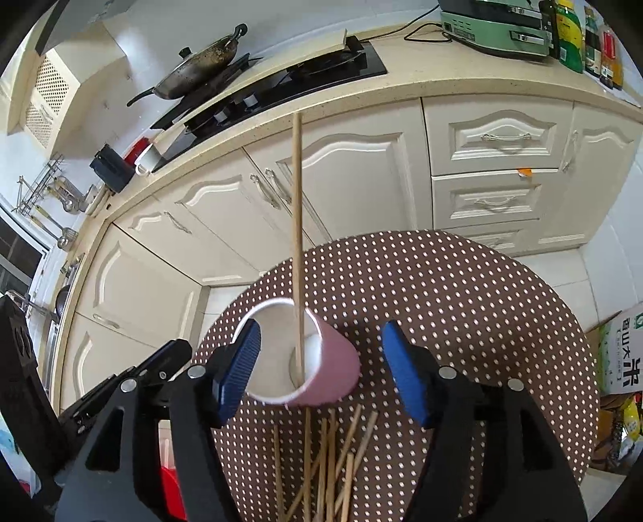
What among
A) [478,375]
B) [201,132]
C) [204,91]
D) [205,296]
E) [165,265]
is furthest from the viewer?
[205,296]

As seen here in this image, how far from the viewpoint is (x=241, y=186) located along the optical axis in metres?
0.62

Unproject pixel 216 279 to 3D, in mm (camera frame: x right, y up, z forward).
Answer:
(-541, -91, 1202)

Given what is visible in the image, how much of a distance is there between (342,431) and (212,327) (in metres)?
0.24

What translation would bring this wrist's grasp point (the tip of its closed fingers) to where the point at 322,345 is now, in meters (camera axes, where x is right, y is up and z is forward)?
(0.000, -0.018, 0.025)

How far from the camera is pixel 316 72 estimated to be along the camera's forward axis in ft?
1.63

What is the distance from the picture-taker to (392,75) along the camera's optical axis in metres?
0.37

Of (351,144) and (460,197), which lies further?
(460,197)

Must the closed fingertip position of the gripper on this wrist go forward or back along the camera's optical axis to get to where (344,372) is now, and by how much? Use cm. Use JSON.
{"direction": "forward", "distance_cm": 6.1}

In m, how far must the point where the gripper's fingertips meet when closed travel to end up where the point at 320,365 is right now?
0.04

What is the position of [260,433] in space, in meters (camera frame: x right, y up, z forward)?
(-0.070, -0.198, 0.230)

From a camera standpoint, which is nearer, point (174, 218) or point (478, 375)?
point (478, 375)

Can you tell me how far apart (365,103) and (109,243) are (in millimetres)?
1081

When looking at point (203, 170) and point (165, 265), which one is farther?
point (165, 265)

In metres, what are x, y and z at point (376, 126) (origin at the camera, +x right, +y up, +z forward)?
(0.111, 0.270, 0.433)

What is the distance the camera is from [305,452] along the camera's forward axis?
0.659 feet

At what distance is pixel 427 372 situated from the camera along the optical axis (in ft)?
0.25

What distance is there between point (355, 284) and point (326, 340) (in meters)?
0.13

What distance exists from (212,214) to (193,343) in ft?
2.68

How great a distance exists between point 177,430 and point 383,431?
0.21 meters

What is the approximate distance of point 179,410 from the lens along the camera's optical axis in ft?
0.19

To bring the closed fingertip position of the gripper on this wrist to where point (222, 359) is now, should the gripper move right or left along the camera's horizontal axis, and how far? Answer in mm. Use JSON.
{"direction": "left", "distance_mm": 40}

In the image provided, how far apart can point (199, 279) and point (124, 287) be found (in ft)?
1.45

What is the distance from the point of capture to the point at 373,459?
7.06 inches

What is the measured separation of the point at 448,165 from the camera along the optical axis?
1.604 feet

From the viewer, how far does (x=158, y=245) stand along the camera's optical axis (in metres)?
0.93

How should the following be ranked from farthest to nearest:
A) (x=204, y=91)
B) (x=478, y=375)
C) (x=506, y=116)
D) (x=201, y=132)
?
(x=201, y=132)
(x=204, y=91)
(x=506, y=116)
(x=478, y=375)
